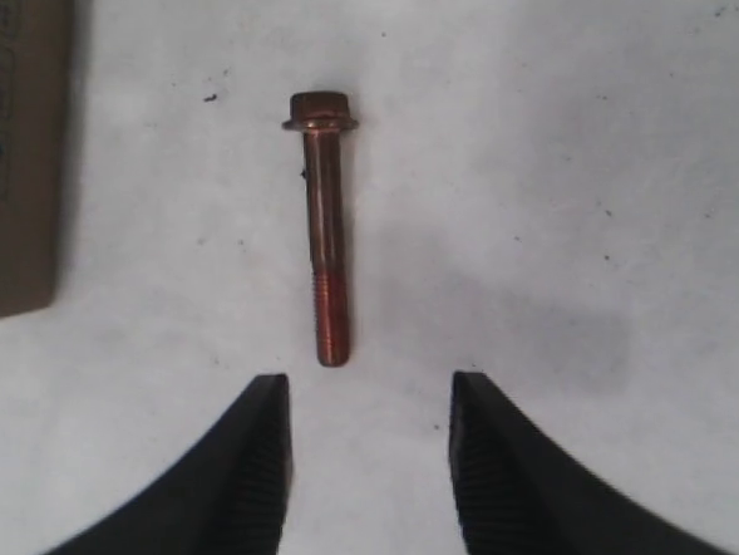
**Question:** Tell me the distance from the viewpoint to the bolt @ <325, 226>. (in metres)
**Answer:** 0.178

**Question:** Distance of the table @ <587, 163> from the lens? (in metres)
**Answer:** 0.167

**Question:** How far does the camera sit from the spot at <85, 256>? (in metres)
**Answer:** 0.206

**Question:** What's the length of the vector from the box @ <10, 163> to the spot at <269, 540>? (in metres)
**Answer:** 0.135

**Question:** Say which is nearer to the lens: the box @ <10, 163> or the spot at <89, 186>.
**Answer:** box @ <10, 163>

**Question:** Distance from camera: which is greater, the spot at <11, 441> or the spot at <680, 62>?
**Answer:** spot at <11, 441>

